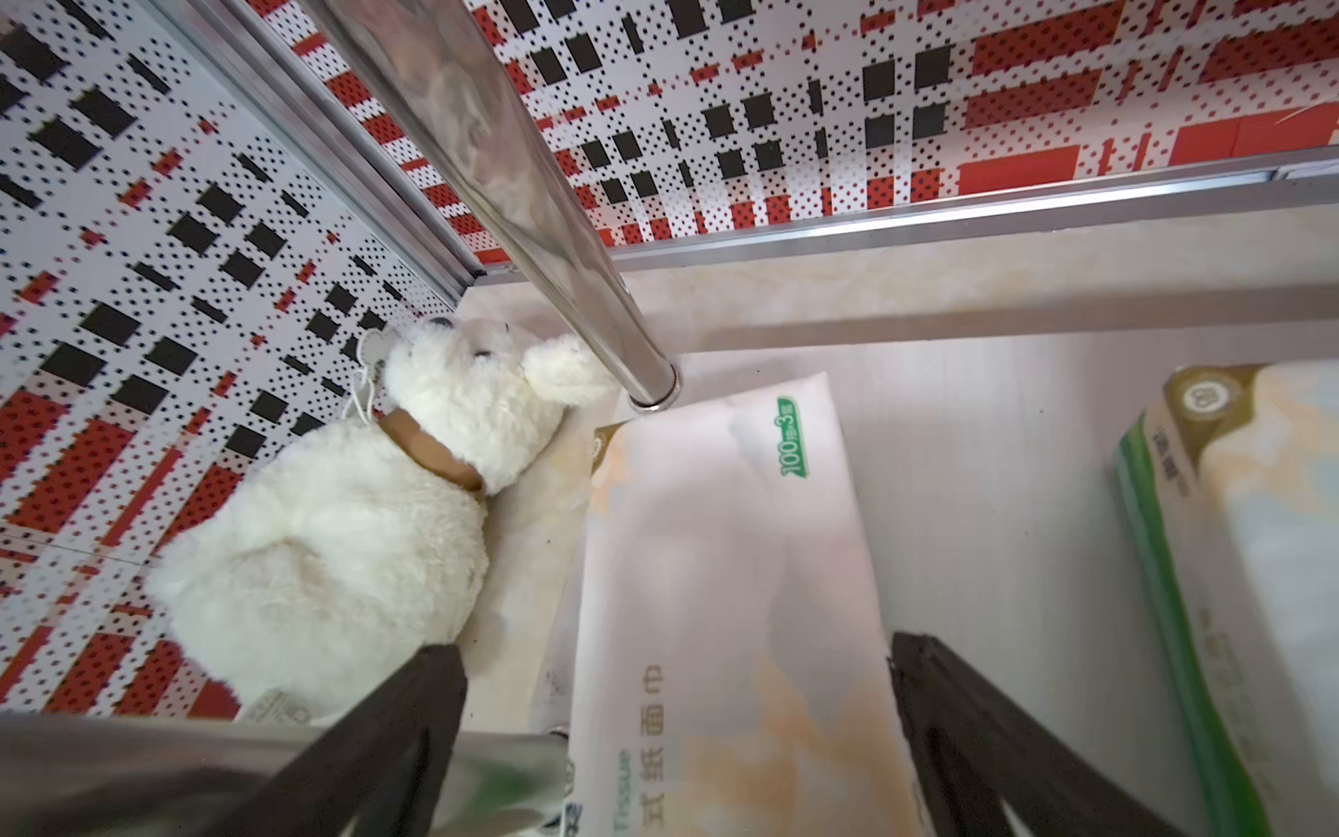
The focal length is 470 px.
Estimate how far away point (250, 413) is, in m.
0.385
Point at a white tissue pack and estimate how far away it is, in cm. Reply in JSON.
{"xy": [736, 727], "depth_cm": 10.9}
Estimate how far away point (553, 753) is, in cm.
16.9
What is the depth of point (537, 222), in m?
0.161
